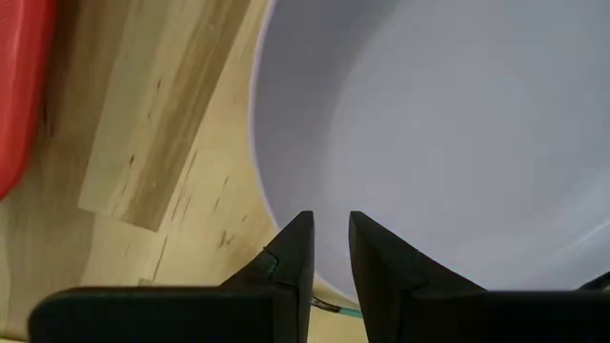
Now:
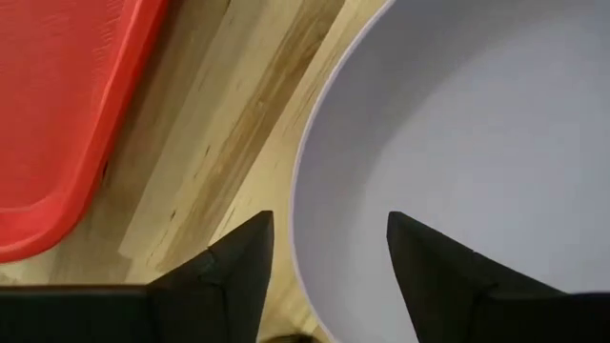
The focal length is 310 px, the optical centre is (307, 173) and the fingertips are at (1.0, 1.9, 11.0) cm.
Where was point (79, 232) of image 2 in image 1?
[30, 186]
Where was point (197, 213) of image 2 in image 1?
[157, 157]
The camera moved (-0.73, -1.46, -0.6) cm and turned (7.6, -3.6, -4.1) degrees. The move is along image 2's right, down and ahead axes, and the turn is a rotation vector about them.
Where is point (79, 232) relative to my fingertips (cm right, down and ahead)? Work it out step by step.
Match in image 1: (30, 186)
Lens distortion: small
Corrected for the turn = (30, 186) rotated by (-7.6, 3.6, 4.1) degrees = (59, 207)
Parallax in y = 207 - 232 = -25 px
Pixels from centre = 207 - 173 = 34 px
Depth = (focal length × move down - pixels from centre × move ahead) / parallax = (310 × (-1.46) - 34 × (-0.6)) / (-25) = (-452.6 - (-20.4)) / (-25) = -432.2 / (-25) = 17.3 cm
Right of the camera ≈ -12.9 cm
Down from the camera ≈ 3.4 cm
Offset = (right, down, depth) - fingertips = (-12.9, 3.4, 17.3) - (1.0, 1.9, 11.0) = (-13.9, 1.5, 6.3) cm
Between the fingers? no
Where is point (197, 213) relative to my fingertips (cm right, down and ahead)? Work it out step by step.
Match in image 1: (157, 157)
Lens distortion: small
Corrected for the turn = (157, 157) rotated by (-7.6, 3.6, 4.1) degrees = (180, 188)
Parallax in y = 188 - 213 = -25 px
Pixels from centre = 188 - 173 = 15 px
Depth = (focal length × move down - pixels from centre × move ahead) / parallax = (310 × (-1.46) - 15 × (-0.6)) / (-25) = (-452.6 - (-9)) / (-25) = -443.6 / (-25) = 17.7 cm
Right of the camera = (x - centre x) × depth / focal length = (197 - 307) × 17.7 / 310 = -6.3 cm
Down from the camera = (y - centre y) × depth / focal length = (213 - 173) × 17.7 / 310 = 2.3 cm
Offset = (right, down, depth) - fingertips = (-6.3, 2.3, 17.7) - (1.0, 1.9, 11.0) = (-7.3, 0.4, 6.7) cm
Between the fingers? no
